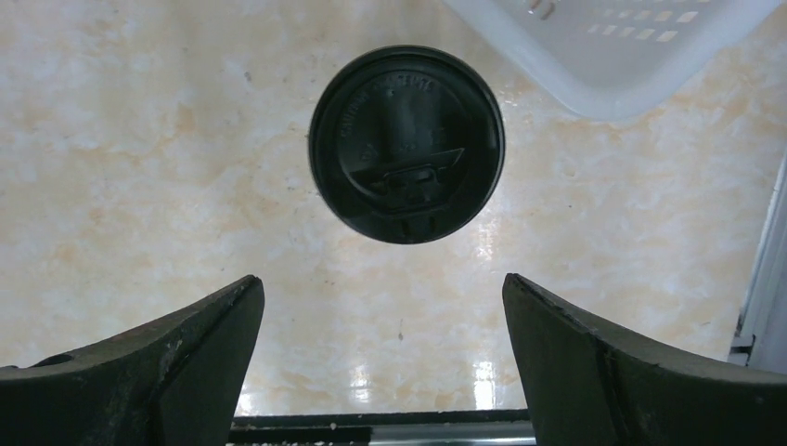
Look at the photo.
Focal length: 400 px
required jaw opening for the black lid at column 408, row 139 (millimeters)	85
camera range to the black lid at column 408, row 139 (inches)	6.7
